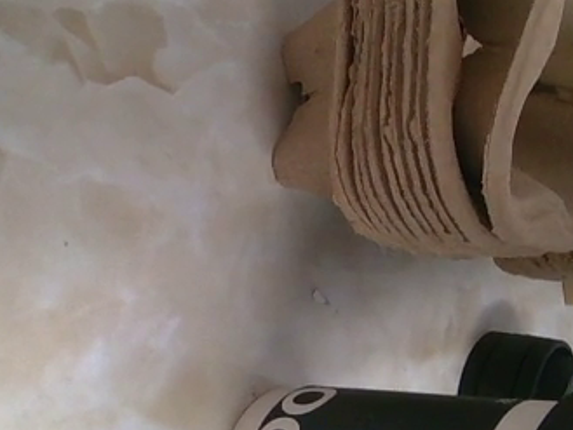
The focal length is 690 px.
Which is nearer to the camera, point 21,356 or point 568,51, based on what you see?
point 21,356

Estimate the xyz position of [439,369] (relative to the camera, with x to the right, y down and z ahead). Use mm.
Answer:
(78, 79, 355)

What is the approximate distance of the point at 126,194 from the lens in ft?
0.676

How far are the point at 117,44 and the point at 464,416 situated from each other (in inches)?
5.78

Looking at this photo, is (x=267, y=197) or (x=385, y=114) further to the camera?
(x=267, y=197)

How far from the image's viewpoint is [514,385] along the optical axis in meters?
0.359

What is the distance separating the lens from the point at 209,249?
0.232 metres

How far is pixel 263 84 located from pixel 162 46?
0.049 m

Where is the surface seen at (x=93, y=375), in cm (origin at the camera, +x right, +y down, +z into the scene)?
(-5.7, 4.7, 19.4)

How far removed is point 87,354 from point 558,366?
26.3cm

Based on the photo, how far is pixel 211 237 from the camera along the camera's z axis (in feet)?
0.764

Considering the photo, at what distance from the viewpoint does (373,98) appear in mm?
204

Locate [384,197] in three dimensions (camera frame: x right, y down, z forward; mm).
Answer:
(28, -5, 208)

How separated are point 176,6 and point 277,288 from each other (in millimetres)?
107

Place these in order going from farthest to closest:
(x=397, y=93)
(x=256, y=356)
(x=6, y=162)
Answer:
(x=256, y=356)
(x=397, y=93)
(x=6, y=162)

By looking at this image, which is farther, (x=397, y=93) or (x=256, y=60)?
(x=256, y=60)

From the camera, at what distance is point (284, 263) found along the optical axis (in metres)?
0.263

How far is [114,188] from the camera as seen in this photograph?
0.664 ft

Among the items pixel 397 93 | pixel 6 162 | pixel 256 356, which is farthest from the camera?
pixel 256 356

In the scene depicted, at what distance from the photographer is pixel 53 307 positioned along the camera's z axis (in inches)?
7.27

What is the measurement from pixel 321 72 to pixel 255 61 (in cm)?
2.6

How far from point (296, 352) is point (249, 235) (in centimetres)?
5.3

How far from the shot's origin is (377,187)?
0.207m
